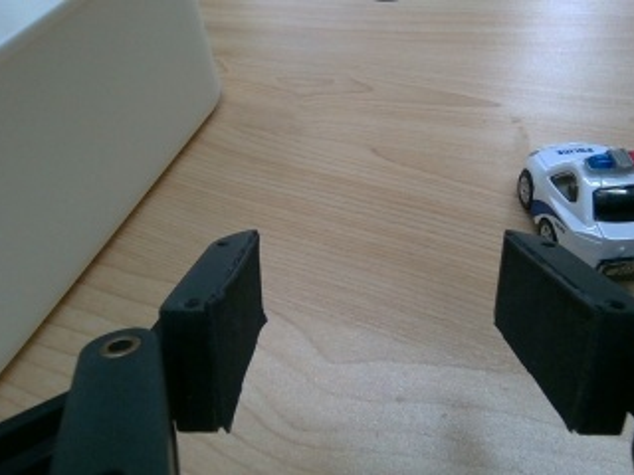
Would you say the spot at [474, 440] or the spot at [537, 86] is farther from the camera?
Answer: The spot at [537, 86] is the farther one.
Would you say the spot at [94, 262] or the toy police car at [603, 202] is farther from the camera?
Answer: The spot at [94, 262] is the farther one.
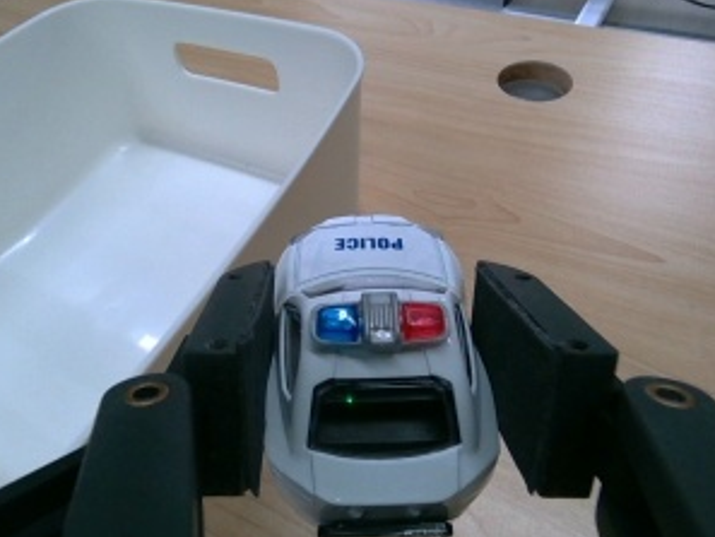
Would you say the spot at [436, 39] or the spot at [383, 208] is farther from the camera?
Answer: The spot at [436, 39] is the farther one.
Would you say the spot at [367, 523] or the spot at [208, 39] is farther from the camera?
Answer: The spot at [208, 39] is the farther one.
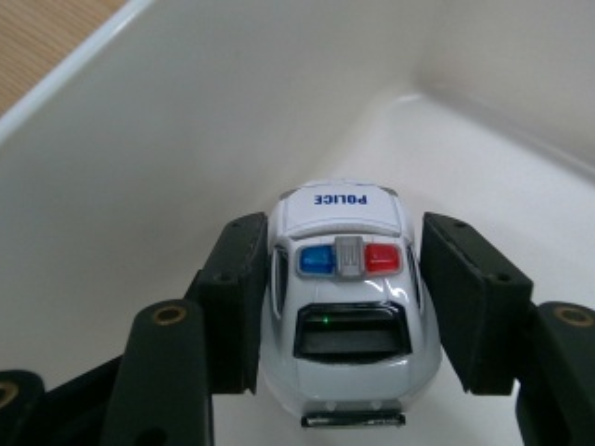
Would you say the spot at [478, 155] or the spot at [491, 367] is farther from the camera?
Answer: The spot at [478, 155] is the farther one.
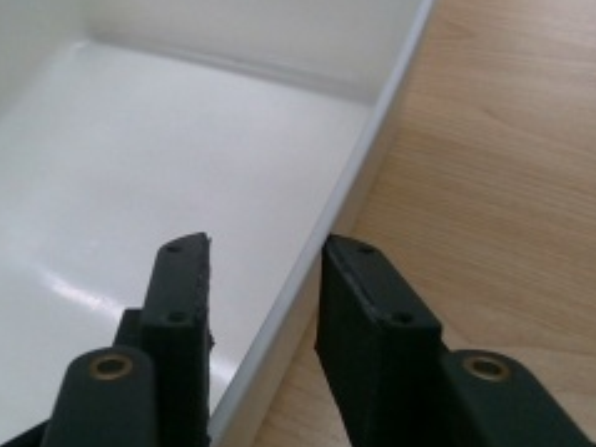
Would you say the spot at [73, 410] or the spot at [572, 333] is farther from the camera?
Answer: The spot at [572, 333] is the farther one.
